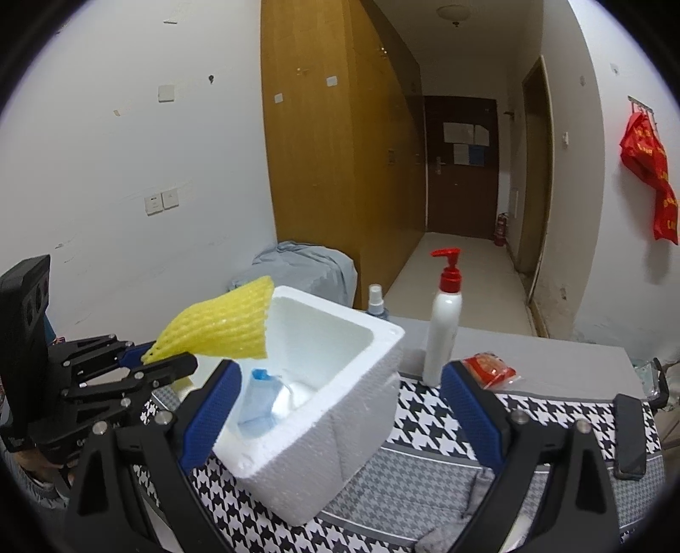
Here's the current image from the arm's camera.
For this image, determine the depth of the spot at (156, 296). I'd estimate 96.9 cm.
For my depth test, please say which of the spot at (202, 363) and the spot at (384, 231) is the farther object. The spot at (384, 231).
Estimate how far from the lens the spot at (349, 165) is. Roughly 126.8 cm.
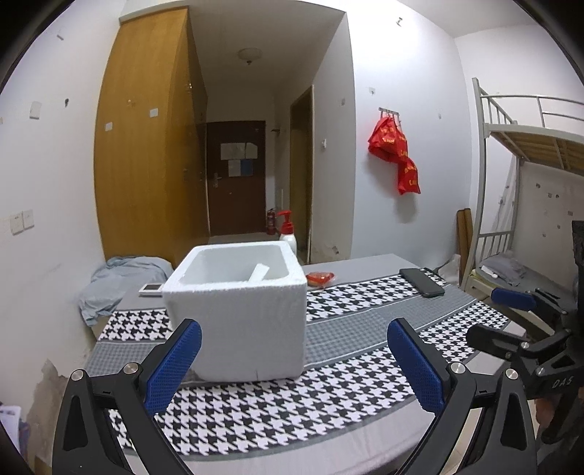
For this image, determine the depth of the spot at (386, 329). I'd estimate 40.5 cm.
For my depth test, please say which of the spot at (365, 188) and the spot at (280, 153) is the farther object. The spot at (280, 153).
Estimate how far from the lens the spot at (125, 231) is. Roughly 123.4 cm.
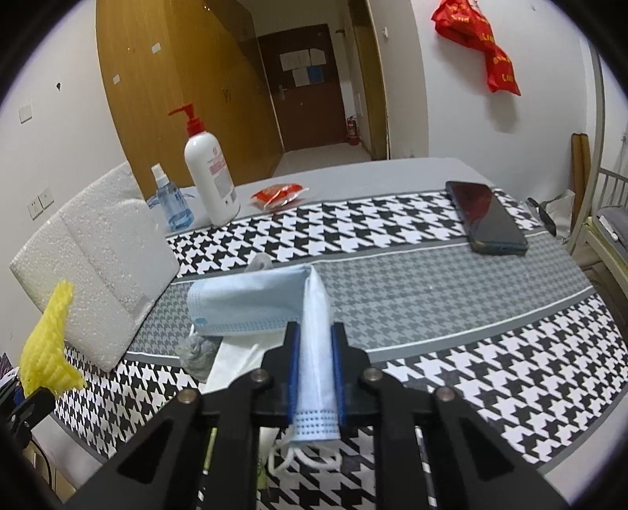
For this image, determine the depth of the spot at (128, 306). I'd estimate 20.2 cm.
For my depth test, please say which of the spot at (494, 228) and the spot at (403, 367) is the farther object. The spot at (494, 228).
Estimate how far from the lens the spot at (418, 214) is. Roughly 27.9 cm.
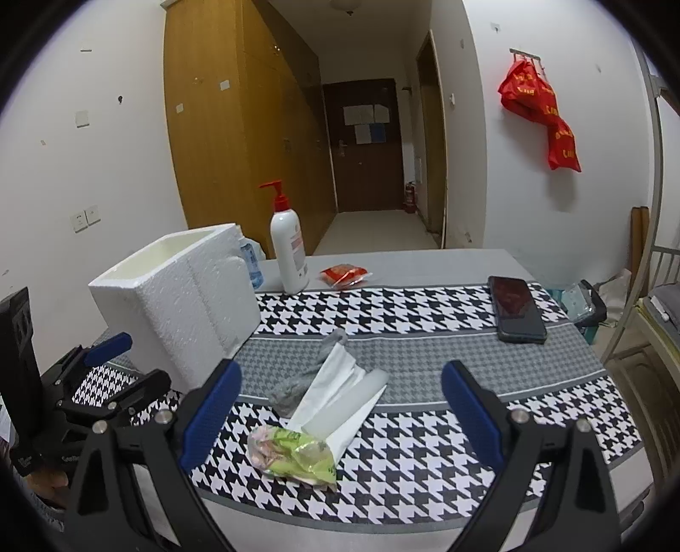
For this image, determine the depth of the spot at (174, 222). I'd estimate 142.5 cm.
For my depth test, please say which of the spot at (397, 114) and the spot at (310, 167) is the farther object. The spot at (397, 114).
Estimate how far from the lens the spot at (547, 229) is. Roughly 112.0 cm.
